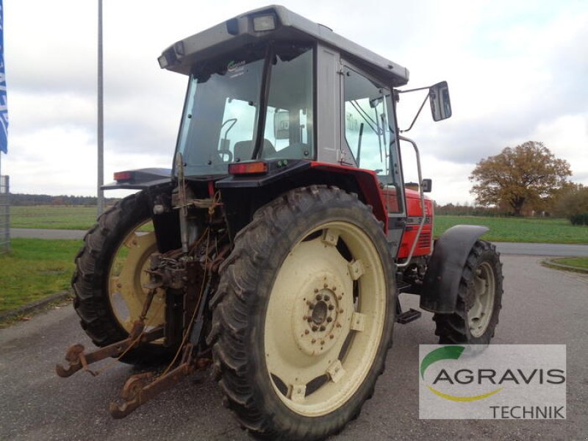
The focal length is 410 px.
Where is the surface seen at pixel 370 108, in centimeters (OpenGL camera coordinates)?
(65, 96, -354)

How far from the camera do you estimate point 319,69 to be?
284 centimetres

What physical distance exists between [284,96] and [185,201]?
3.29 feet

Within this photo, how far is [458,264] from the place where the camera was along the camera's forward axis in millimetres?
3799

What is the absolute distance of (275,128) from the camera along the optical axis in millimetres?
2893

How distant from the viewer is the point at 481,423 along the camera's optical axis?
271 cm

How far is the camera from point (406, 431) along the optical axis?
2.60m

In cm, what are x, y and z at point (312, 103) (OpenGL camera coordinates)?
(13, 81, -285)

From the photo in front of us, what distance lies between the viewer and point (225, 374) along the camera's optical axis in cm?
203

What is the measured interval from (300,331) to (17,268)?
7839 millimetres

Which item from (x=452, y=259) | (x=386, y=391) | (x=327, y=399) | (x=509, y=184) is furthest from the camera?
(x=509, y=184)

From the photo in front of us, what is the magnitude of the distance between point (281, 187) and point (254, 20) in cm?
104

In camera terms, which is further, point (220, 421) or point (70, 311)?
point (70, 311)

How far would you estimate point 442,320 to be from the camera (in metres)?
3.94

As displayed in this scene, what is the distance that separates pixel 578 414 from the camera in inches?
110

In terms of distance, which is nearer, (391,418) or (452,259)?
(391,418)

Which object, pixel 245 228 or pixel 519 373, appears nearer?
pixel 245 228

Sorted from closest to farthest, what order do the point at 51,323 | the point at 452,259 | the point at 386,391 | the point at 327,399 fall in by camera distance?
the point at 327,399, the point at 386,391, the point at 452,259, the point at 51,323

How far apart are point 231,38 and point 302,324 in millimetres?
1951

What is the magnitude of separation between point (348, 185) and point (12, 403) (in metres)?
2.81

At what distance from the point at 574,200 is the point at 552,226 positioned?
33.4 ft

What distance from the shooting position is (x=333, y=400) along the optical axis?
8.32 ft

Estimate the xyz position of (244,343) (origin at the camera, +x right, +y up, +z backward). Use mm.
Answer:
(-243, -602, -2014)
